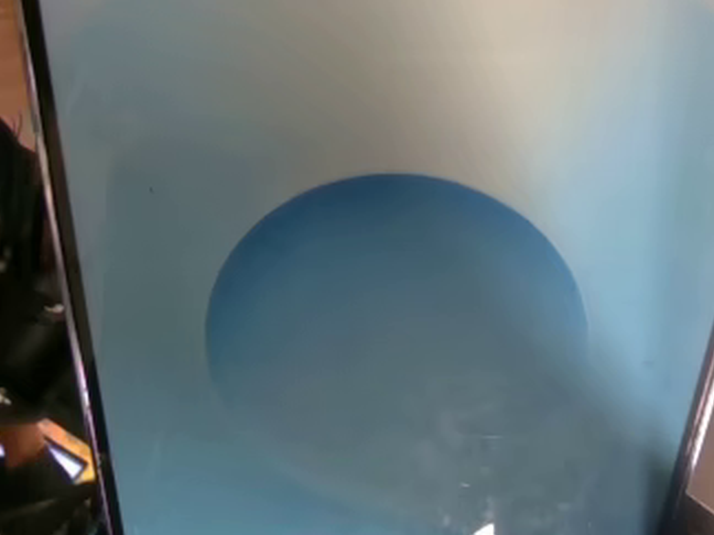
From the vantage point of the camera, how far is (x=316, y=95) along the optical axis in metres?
0.07

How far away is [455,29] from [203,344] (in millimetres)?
44

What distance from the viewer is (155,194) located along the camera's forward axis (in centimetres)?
7.5

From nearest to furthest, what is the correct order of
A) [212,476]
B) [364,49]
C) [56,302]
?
[364,49] < [212,476] < [56,302]

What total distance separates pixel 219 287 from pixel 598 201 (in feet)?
0.13

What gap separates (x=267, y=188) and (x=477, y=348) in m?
0.03

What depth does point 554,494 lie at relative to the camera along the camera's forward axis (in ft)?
0.28

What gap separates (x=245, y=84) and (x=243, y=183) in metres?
0.01

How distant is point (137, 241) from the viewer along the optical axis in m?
0.08

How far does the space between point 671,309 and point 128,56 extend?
0.06 metres

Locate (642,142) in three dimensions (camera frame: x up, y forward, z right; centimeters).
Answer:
(1.2, 6.7, 2.7)

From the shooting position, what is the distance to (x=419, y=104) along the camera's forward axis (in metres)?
0.07

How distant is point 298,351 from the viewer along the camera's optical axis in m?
0.08

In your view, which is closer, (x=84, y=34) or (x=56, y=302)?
(x=84, y=34)

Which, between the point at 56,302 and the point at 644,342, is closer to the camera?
the point at 644,342

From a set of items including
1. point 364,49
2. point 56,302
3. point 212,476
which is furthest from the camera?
point 56,302

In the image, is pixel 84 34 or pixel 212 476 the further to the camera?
pixel 212 476

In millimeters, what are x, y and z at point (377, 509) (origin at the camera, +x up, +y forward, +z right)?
(-30, 89, 3)

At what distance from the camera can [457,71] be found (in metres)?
0.07

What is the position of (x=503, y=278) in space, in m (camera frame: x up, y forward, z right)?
(-0.001, 0.075, 0.016)

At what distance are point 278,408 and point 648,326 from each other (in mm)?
43

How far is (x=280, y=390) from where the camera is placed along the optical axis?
3.28 inches

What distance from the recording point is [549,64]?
6.5 centimetres
